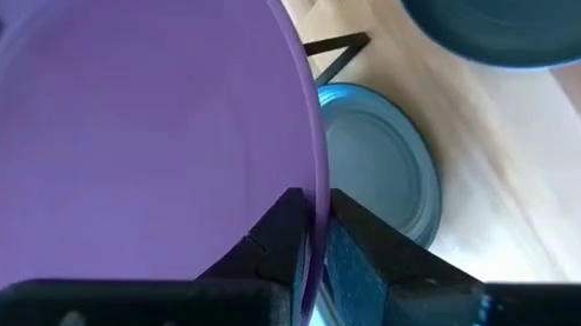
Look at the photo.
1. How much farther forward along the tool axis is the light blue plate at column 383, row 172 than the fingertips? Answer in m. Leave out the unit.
0.248
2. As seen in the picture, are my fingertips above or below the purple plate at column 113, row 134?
below
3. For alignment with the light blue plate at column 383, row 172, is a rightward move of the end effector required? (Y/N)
Y
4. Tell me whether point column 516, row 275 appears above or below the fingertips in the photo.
below
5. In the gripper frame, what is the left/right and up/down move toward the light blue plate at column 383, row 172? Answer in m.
right: 0.088, then down: 0.104
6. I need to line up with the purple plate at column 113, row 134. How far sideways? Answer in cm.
left: 7.9
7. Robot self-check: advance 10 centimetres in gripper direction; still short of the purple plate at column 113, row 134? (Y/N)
N
